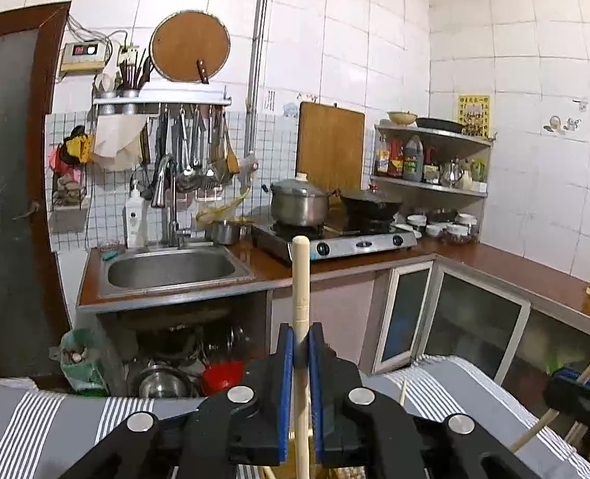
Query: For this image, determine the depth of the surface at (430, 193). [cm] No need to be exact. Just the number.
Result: 207
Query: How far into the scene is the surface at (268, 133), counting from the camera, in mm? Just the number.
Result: 1523
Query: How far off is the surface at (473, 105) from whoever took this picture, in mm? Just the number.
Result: 1737
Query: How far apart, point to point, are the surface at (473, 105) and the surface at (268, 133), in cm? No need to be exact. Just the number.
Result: 136
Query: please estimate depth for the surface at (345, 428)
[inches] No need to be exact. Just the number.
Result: 3
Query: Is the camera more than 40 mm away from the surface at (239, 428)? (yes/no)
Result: Yes
